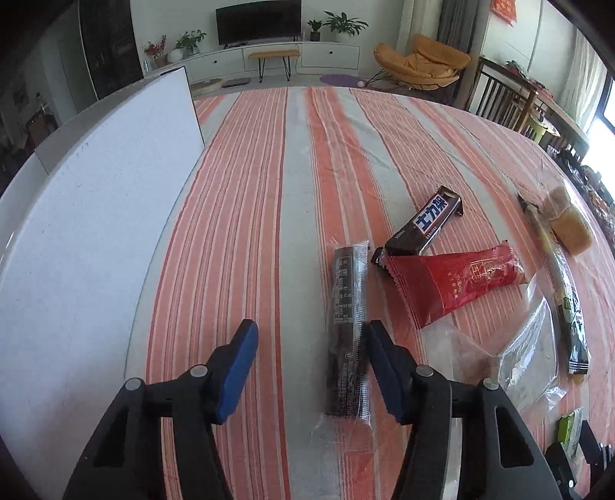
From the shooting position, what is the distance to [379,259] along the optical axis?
0.135 metres

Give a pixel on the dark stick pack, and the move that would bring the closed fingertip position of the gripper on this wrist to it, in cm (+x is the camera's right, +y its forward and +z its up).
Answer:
(348, 331), offset (1.9, -1.9, 0.2)

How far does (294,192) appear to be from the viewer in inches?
6.93

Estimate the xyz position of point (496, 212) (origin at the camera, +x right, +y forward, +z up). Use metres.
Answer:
(0.188, 0.180, 0.052)

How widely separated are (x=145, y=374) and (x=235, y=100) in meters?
0.372

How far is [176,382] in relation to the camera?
0.221 feet

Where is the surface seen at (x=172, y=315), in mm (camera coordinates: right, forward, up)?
(-83, 123, -31)

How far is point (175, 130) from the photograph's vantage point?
5.90 inches

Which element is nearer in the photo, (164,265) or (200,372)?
(200,372)

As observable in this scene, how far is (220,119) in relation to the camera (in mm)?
253

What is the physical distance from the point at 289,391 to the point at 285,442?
1.09 inches

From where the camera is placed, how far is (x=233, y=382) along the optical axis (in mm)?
77

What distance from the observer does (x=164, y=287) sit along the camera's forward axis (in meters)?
0.132

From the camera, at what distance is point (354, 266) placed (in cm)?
12.8

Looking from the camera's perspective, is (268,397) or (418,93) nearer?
(268,397)

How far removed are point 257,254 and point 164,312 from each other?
0.232 ft

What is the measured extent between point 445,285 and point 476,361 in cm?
6.0

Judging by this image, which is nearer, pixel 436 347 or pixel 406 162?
pixel 436 347
